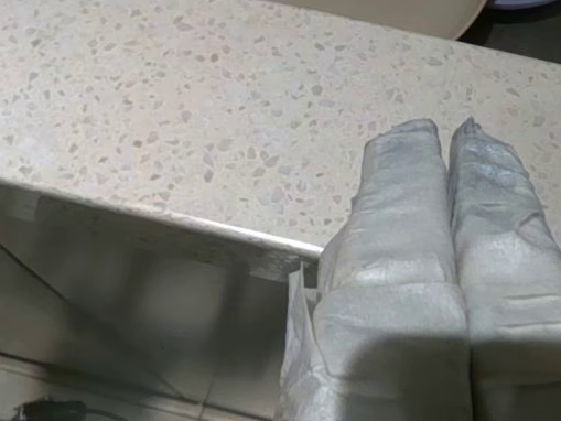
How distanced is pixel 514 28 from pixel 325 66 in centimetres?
32.6

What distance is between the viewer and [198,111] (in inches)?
10.66

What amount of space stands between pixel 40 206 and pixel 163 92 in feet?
0.204

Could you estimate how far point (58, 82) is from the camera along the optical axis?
0.280m

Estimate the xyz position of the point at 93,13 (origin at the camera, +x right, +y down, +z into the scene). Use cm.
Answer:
(-7.3, -7.8, 29.1)

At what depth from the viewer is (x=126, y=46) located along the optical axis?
28.4 centimetres

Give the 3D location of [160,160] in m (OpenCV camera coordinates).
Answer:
(-0.042, -0.018, 0.264)

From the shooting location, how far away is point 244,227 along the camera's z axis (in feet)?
0.829

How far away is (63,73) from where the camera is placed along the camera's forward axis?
28.1 centimetres

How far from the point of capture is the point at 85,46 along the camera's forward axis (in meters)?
0.285

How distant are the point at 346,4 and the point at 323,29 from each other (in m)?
0.264

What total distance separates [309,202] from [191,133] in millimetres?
51

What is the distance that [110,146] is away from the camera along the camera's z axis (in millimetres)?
268

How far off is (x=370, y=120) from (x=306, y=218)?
4.6 cm

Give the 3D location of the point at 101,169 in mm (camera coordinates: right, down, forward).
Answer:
(-63, -15, 265)

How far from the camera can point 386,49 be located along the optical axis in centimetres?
27.7

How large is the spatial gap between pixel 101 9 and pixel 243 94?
6.9cm

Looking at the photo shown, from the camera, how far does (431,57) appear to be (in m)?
0.274
